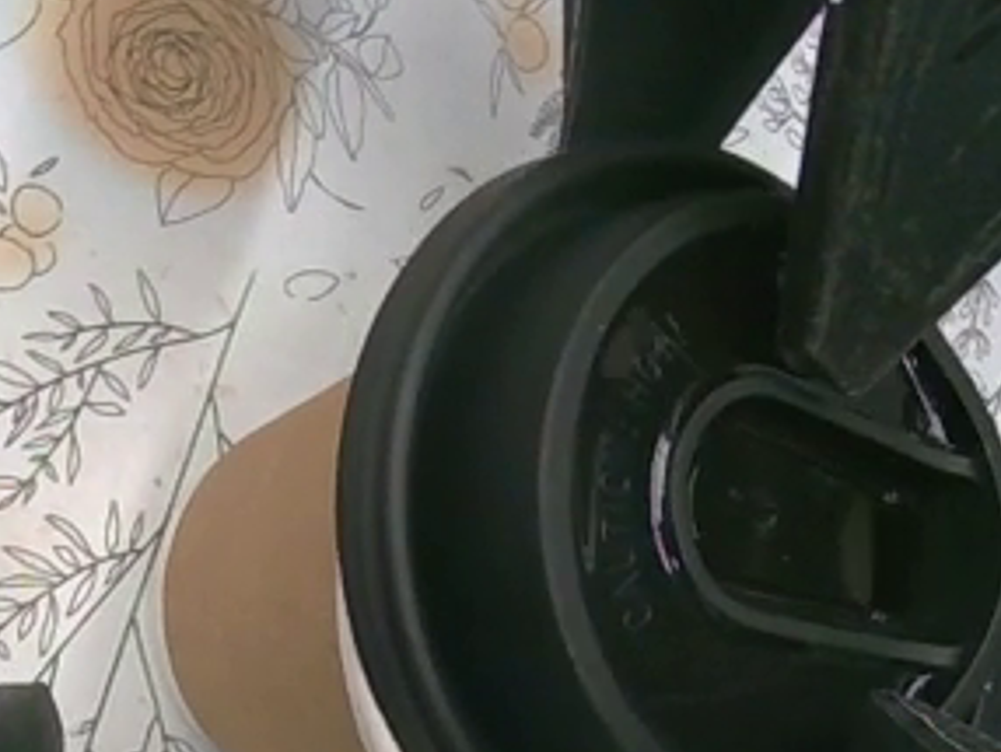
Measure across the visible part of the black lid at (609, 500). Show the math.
Physical size ≈ 6.9 cm
Edge pixels: (396, 287), (844, 735)
Size in the image = sqrt((844 - 396)^2 + (735 - 287)^2) = 634 px
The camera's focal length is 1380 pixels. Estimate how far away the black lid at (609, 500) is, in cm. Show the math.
Distance = focal length * physical size / size in the image = 1380 * 6.9 / 634 = 15.0 cm
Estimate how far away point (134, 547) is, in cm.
22.4
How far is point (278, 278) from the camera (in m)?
0.241
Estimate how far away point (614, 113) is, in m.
0.168
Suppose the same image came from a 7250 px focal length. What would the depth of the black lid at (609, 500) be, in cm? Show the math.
Distance = focal length * physical size / size in the image = 7250 * 6.9 / 634 = 78.9 cm
